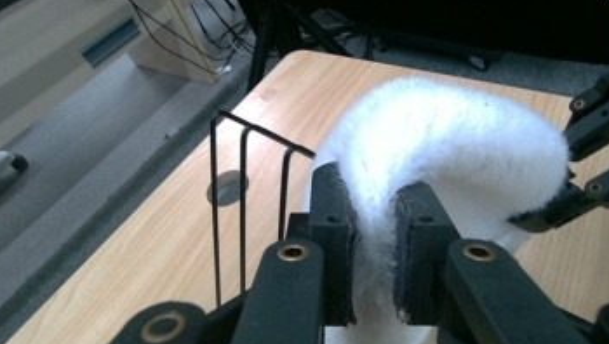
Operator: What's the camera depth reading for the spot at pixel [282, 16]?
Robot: 1.36 m
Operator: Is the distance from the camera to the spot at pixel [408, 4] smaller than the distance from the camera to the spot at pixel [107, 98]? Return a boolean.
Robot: True
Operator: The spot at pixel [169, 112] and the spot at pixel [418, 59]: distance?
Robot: 1.02 m
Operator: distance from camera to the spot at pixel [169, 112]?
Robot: 1.59 m
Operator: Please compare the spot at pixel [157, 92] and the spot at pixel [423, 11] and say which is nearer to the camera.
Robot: The spot at pixel [423, 11]
